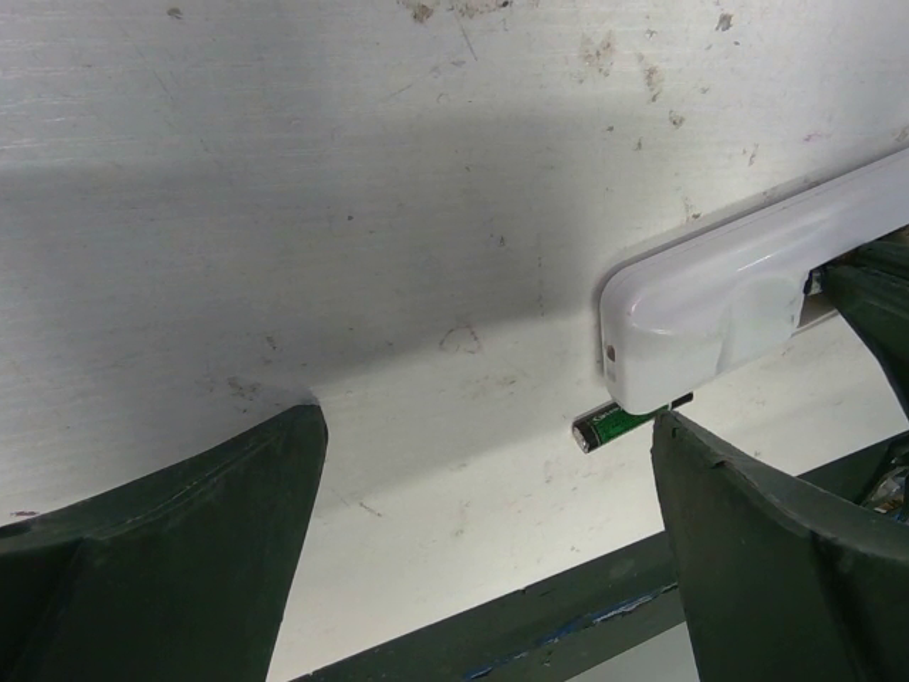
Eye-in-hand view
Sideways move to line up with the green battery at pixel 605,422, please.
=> 3.7 cm to the right
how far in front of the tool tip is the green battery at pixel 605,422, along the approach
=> Roughly 2.9 cm
